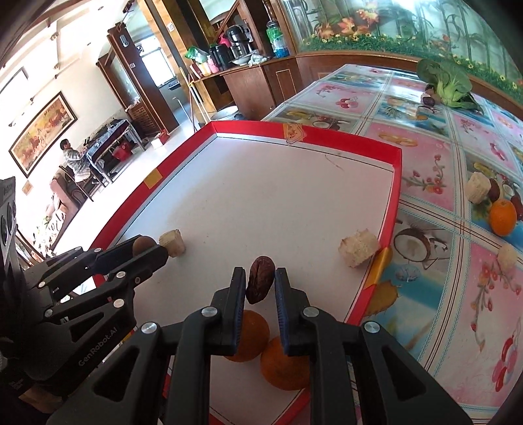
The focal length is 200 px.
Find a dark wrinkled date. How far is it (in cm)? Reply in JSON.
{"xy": [260, 283], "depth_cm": 11.3}
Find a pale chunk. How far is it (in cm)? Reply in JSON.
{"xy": [173, 243], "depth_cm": 14.6}
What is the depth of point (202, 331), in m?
0.064
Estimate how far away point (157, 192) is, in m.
0.228
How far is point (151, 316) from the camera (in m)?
0.131
